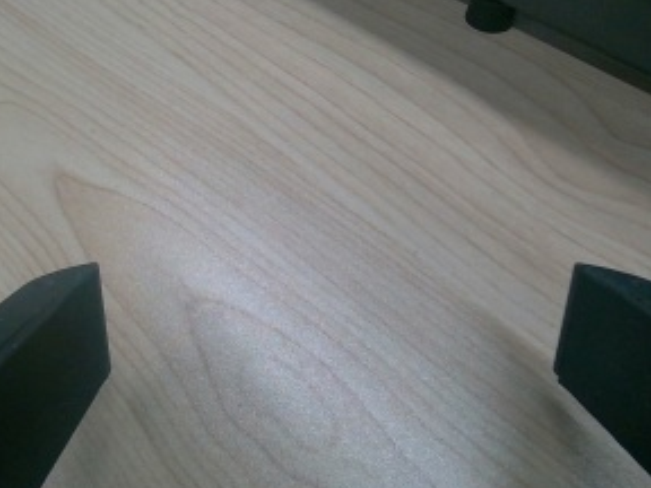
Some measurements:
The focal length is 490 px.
Seen from the camera, the tray at (645, 46) lies at a depth of 124 millimetres.
The distance between the camera and the point at (591, 12) comes out to 127 millimetres.
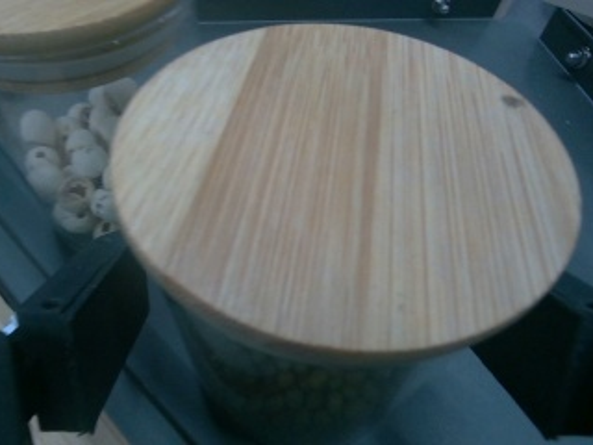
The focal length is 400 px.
Seen from the camera, the round wooden lid at (345, 182) lies at a depth of 57 millimetres.
The distance between the camera and the point at (577, 91) comes out to 238 millimetres.
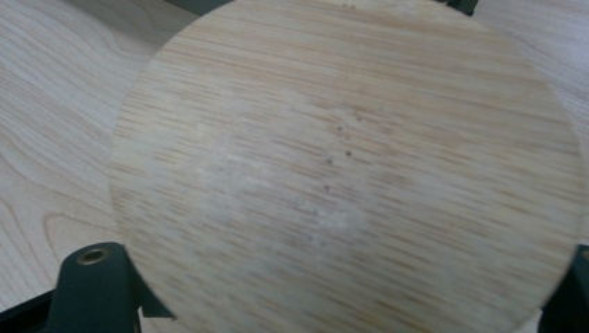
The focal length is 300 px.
Seen from the camera, the point at (78, 222) lies at a depth of 111 millimetres.
The distance between the camera and the point at (61, 219) comes out to 112 millimetres.
